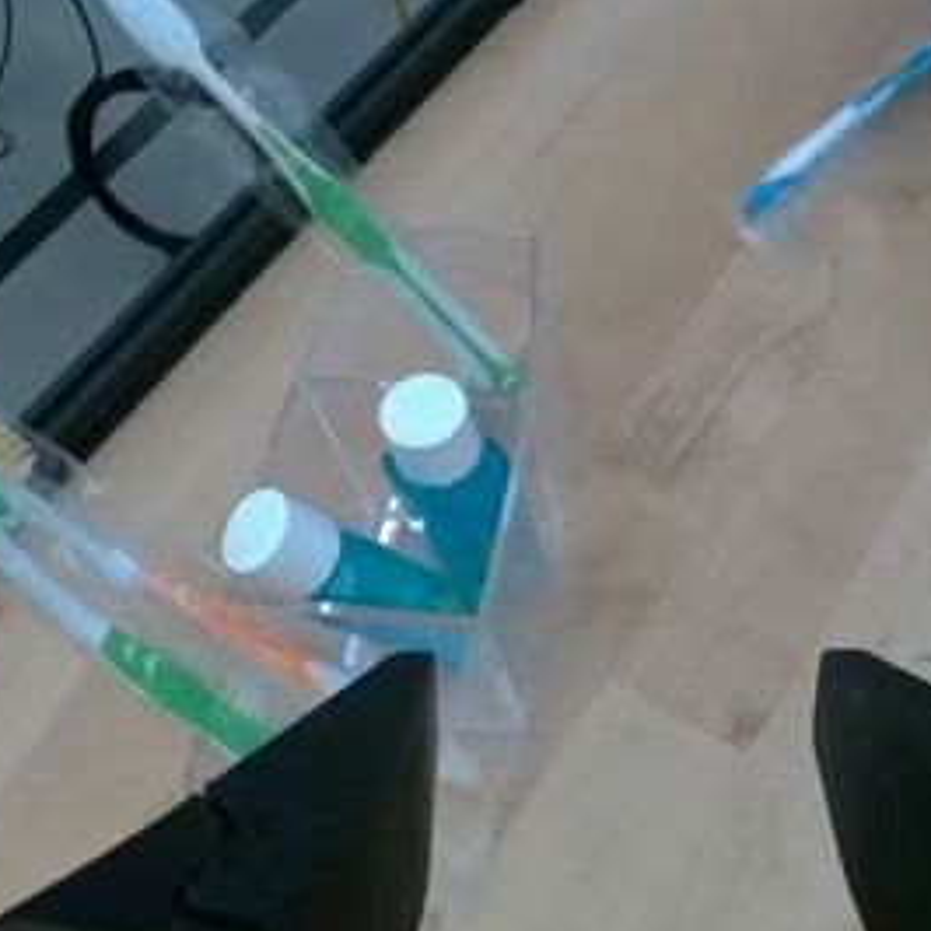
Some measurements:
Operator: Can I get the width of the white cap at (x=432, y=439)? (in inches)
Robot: 0.8 in
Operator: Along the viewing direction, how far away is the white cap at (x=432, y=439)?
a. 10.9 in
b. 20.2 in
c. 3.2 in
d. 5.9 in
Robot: a
